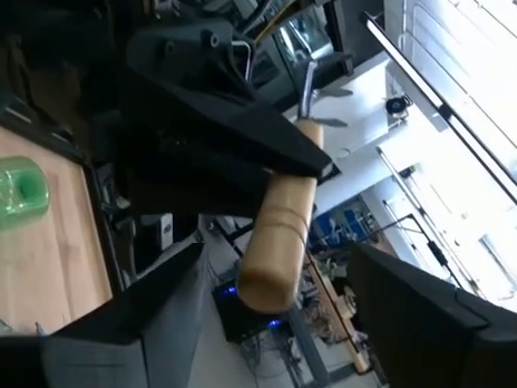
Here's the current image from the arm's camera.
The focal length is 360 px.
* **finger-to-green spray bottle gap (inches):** 17
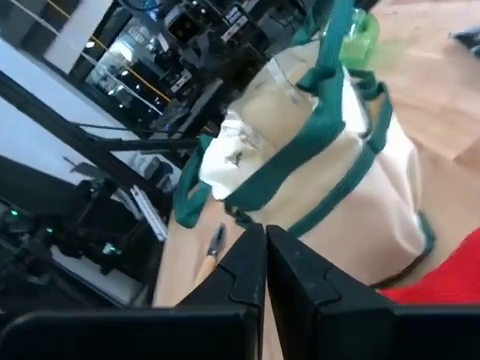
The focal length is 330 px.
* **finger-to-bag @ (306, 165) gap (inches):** 4
